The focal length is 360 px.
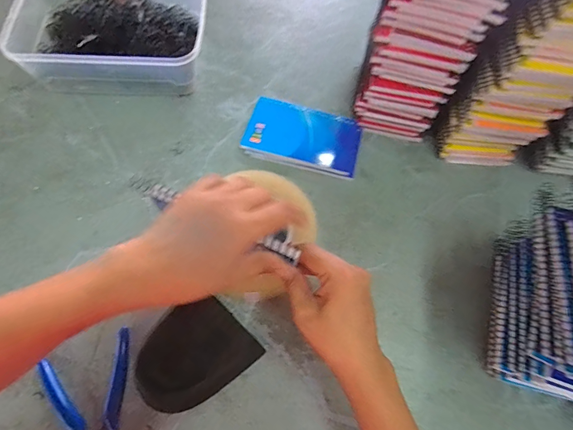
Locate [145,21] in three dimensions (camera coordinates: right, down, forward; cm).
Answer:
(-18.7, -25.7, 48.2)

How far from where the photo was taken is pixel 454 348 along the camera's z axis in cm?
37.9

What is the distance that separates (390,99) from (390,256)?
7.37 inches

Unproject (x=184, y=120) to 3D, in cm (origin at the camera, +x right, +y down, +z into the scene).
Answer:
(-13.6, -12.6, 48.3)

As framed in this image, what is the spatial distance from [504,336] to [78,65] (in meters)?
0.556

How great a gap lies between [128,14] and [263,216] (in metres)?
0.404

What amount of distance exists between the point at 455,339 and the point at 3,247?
50.4 centimetres

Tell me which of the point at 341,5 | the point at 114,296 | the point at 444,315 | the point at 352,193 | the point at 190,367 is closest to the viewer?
the point at 114,296

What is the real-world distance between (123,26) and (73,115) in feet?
0.433

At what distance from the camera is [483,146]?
0.450m

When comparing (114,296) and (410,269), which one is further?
(410,269)

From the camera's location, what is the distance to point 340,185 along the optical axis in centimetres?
45.1

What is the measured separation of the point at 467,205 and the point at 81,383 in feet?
1.534

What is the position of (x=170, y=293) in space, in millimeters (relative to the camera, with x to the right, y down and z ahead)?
(-75, 51, 235)

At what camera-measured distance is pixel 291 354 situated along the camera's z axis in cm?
36.8

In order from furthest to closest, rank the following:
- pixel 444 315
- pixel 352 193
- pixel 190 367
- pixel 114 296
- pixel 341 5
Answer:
pixel 341 5, pixel 352 193, pixel 444 315, pixel 190 367, pixel 114 296

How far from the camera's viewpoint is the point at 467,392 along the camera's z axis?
36.2 centimetres

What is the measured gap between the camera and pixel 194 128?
478mm

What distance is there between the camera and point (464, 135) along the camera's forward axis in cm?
43.6

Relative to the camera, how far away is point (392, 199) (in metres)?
0.447

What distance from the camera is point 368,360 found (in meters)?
0.264

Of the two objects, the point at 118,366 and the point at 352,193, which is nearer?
the point at 118,366

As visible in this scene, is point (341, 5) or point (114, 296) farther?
point (341, 5)
